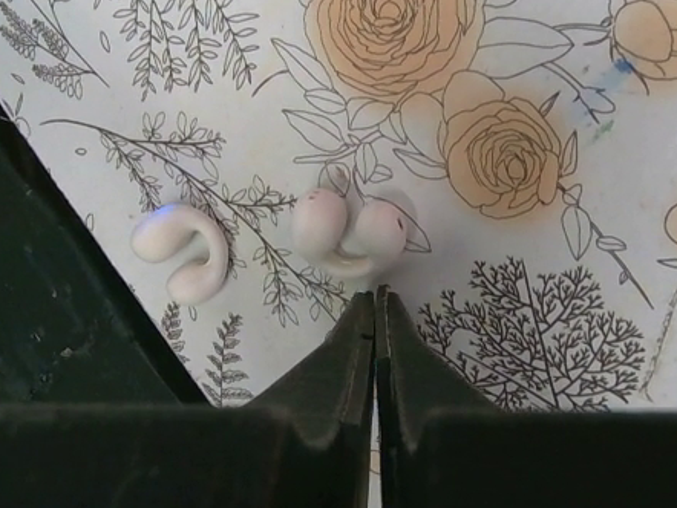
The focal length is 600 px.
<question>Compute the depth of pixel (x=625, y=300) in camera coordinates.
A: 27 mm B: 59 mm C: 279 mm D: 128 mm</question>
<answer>D</answer>
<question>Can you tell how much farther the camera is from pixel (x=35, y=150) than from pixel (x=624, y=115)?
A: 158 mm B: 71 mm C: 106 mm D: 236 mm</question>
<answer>B</answer>
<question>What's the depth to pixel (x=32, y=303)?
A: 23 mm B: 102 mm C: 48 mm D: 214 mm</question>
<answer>D</answer>
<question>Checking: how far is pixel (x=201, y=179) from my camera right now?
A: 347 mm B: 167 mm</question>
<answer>B</answer>
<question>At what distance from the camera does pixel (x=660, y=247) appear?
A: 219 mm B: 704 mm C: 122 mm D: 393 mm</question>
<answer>C</answer>
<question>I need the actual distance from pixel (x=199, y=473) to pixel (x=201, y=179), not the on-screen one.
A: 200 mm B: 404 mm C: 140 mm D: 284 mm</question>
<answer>C</answer>
